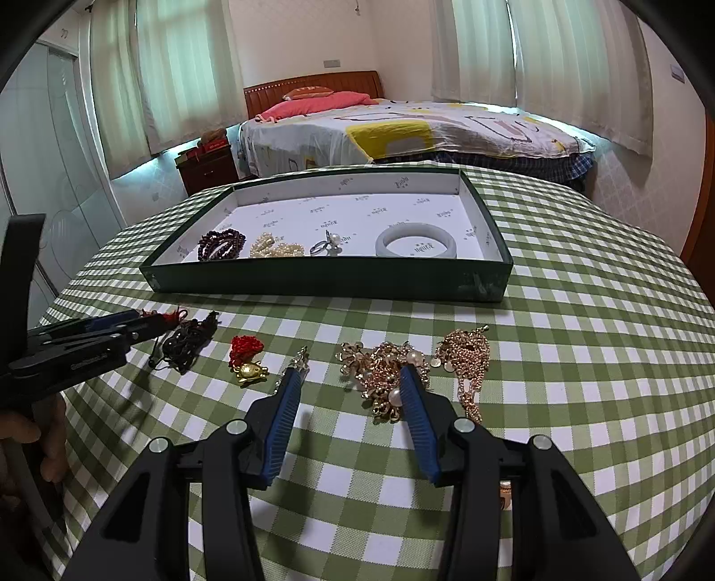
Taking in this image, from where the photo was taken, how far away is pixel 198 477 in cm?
6.2

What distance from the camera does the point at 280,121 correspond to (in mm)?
1481

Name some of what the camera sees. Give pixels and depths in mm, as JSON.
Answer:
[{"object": "small red-and-gold charm", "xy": [248, 362], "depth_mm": 162}, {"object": "bed", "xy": [402, 130], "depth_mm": 508}, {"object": "green box", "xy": [331, 279], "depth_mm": 184}]

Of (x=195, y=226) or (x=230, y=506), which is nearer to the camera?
(x=230, y=506)

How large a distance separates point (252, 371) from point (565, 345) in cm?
19.8

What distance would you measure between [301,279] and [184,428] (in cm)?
12.7

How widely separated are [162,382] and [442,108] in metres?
1.524

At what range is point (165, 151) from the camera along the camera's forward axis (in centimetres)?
167.6

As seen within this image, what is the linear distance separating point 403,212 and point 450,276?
0.147 meters

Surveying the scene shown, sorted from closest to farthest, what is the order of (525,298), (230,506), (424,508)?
(230,506) < (424,508) < (525,298)

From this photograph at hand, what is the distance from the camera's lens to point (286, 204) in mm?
344

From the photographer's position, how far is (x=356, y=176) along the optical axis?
1.062ft

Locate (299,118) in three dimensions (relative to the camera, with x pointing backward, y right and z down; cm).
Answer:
(-147.3, -32.2, -124.4)

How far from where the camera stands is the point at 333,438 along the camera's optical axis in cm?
12.2

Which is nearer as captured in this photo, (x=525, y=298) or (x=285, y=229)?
(x=525, y=298)

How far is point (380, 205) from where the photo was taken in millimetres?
300

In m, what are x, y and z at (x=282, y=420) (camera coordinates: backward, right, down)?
(-0.086, -0.023, 0.039)

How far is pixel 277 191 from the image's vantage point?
353mm
